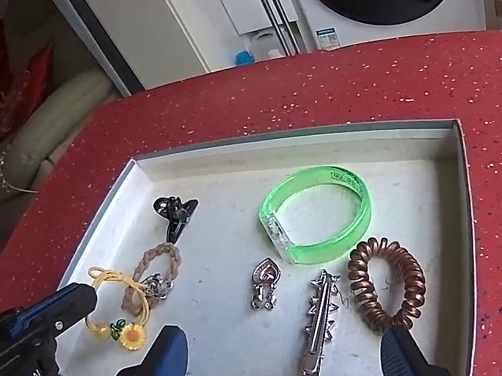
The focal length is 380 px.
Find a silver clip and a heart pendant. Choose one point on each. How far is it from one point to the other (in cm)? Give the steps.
Silver clip: pixel (319, 324), depth ~ 20.0 cm
Heart pendant: pixel (265, 284), depth ~ 22.8 cm
Difference across the image ~ 3.5 cm
Depth difference = 22.8 - 20.0 = 2.8 cm
Total distance = sqrt(difference across the image**2 + depth difference**2) = sqrt(3.5**2 + 2.8**2) = 4.5 cm
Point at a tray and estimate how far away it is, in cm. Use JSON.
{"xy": [466, 248], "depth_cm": 17.8}
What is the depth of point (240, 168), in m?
0.310
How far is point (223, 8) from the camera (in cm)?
115.2
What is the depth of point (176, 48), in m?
1.006
